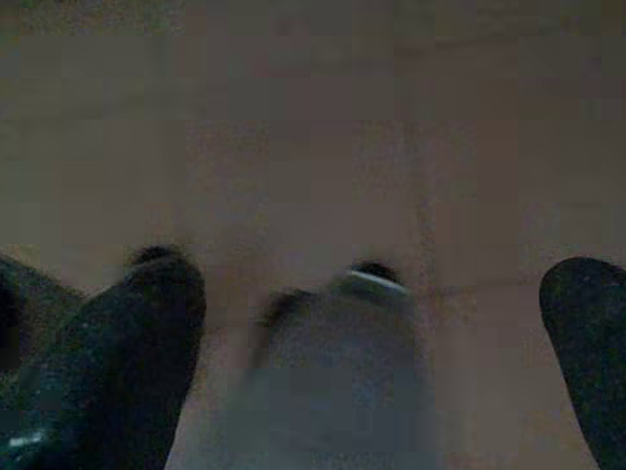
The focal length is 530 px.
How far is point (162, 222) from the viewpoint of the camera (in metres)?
0.653

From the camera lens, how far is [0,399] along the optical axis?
0.065 m

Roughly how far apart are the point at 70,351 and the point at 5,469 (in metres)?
0.015

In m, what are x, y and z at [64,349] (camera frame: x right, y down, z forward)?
(-0.031, 0.015, 0.068)

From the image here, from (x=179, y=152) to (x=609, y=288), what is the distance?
0.616 metres

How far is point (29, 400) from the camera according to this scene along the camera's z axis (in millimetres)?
62

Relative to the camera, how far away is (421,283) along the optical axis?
60.4 centimetres

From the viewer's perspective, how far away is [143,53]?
2.144 ft

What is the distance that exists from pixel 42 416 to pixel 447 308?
0.573 metres

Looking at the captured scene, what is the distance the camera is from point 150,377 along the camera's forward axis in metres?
0.073

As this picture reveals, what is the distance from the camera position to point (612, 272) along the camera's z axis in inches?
3.25

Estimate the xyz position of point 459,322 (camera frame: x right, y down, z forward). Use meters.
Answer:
(0.169, 0.102, 0.594)

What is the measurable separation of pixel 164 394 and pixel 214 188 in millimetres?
580

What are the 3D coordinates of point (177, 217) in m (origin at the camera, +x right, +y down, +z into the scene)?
(-0.162, -0.020, 0.649)

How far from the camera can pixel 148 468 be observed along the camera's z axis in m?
0.073

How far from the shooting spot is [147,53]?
65.3 cm

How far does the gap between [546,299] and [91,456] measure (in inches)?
3.11
